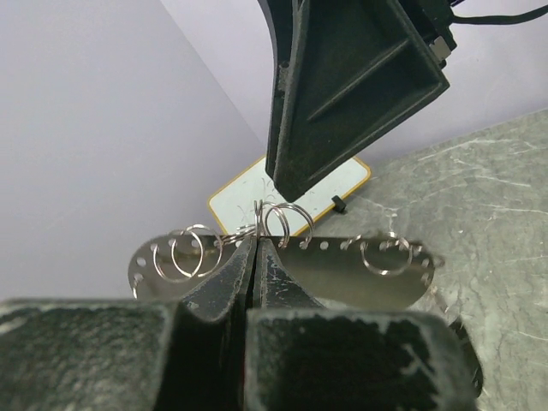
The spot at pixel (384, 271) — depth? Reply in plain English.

The spot at pixel (384, 271) appears at a camera distance of 16.3 cm.

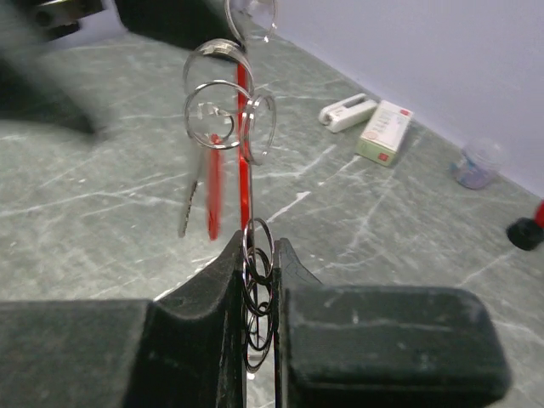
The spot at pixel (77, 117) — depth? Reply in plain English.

The spot at pixel (77, 117) appears at a camera distance of 9.2 cm.

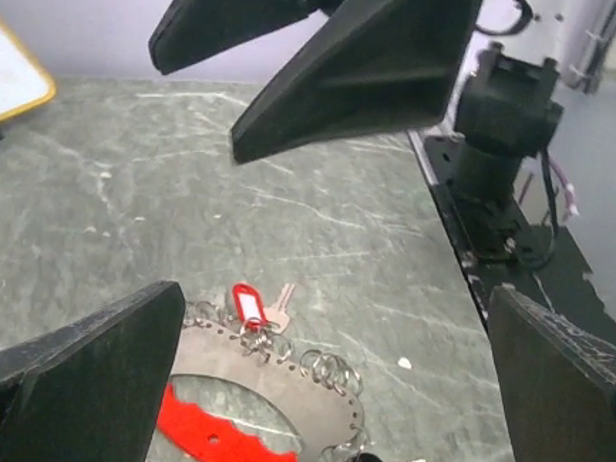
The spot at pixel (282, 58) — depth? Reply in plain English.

The spot at pixel (282, 58) appears at a camera distance of 74.9 cm.

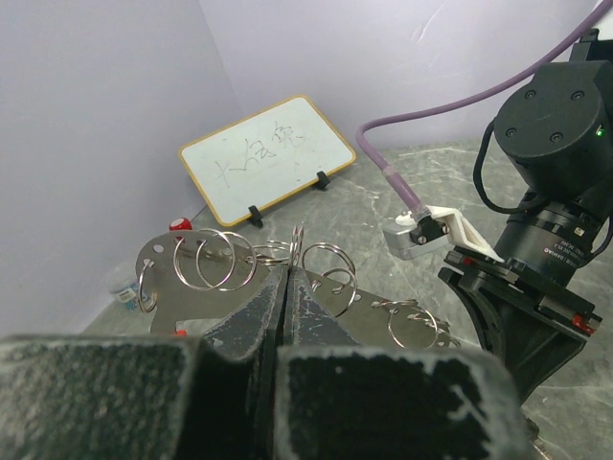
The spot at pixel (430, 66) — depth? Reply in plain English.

The spot at pixel (430, 66) appears at a camera distance of 72.5 cm.

